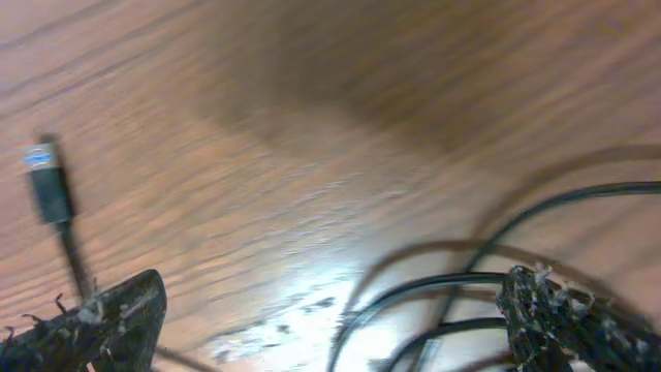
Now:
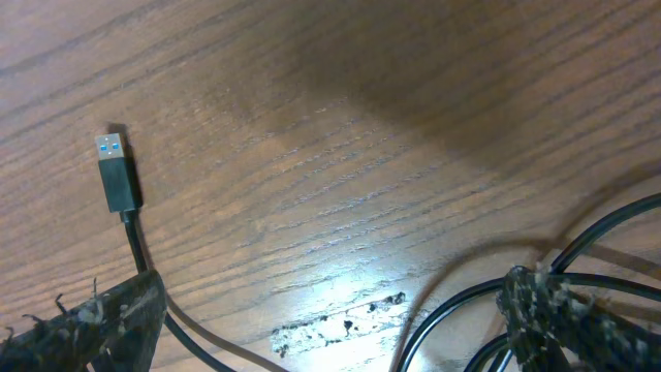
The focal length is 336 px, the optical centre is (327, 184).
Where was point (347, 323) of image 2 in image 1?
[282, 327]
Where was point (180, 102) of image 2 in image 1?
[111, 112]
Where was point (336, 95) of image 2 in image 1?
[262, 105]
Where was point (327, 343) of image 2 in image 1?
[265, 347]
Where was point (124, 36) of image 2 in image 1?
[51, 45]
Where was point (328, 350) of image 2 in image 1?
[266, 354]
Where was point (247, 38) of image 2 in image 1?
[175, 49]
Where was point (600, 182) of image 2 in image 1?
[508, 186]
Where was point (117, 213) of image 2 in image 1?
[51, 224]
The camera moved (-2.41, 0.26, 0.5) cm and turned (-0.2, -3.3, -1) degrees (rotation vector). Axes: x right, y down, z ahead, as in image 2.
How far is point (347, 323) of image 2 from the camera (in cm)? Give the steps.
Same point in image 1: (282, 327)
Lens distortion: small
With the camera's turn undone = (282, 327) rotated by (0.2, 3.3, 1) degrees = (299, 324)
Disparity in x = 299 − 347 = -48 px
Pixels from centre = 299 − 327 = -28 px
Depth = (focal length × move right − pixels from centre × move ahead) ÷ disparity = (336 × (-2.41) − (-28) × 0.5) ÷ (-48) = (-809.76 − (-14)) ÷ (-48) = -795.76 ÷ (-48) = 16.6 cm
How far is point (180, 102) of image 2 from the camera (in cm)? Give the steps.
Same point in image 1: (111, 112)
Lens distortion: small
With the camera's turn undone = (111, 112) rotated by (0.2, 3.3, 1) degrees = (138, 110)
Disparity in x = 138 − 180 = -42 px
Pixels from centre = 138 − 327 = -189 px
Depth = (focal length × move right − pixels from centre × move ahead) ÷ disparity = (336 × (-2.41) − (-189) × 0.5) ÷ (-42) = (-809.76 − (-94.5)) ÷ (-42) = -715.26 ÷ (-42) = 17.0 cm
